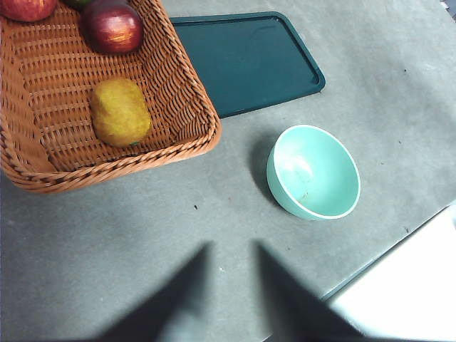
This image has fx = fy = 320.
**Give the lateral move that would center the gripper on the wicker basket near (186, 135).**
5.3 centimetres to the left

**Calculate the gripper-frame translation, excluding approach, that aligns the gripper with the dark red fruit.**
12.6 centimetres to the left / 9.4 centimetres up

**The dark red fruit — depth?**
34.0 centimetres

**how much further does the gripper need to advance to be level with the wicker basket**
24.5 centimetres

